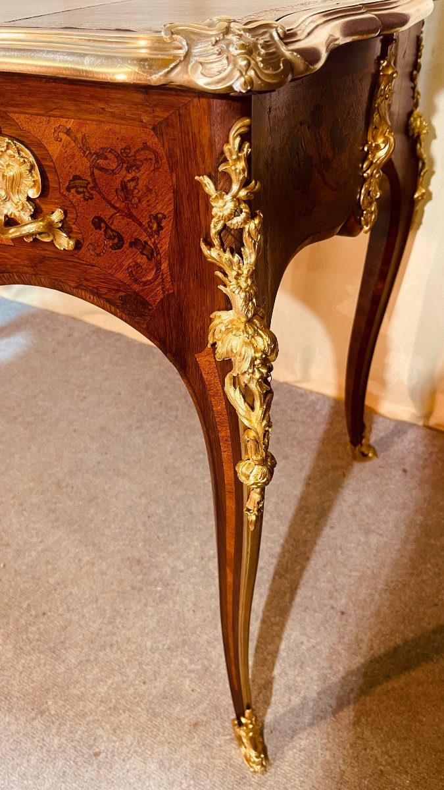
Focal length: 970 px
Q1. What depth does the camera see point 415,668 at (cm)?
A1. Approximately 125.0cm.

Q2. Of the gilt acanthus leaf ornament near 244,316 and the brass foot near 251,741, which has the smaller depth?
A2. The gilt acanthus leaf ornament.

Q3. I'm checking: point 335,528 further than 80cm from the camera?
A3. Yes.

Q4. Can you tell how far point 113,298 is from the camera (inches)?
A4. Approximately 36.2in.

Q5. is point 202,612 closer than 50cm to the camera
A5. No.

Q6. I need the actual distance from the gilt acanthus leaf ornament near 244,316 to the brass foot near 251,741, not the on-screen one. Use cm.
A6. Approximately 57.0cm.

